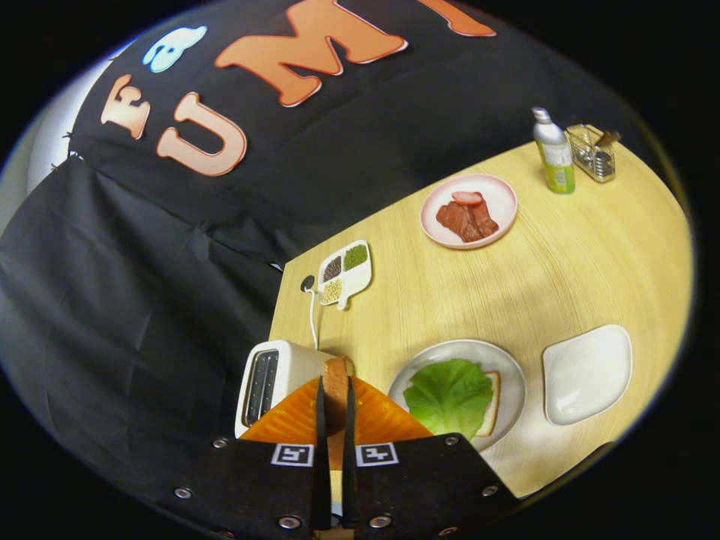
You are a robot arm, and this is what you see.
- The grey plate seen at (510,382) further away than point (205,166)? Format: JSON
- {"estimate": false}
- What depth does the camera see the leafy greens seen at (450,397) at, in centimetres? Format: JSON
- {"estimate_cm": 25.4}
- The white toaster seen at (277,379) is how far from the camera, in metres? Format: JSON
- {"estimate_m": 0.275}
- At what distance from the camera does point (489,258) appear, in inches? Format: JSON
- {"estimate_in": 14.8}
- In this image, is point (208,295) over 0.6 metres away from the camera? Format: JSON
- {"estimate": true}
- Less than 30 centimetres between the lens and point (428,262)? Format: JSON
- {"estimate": false}
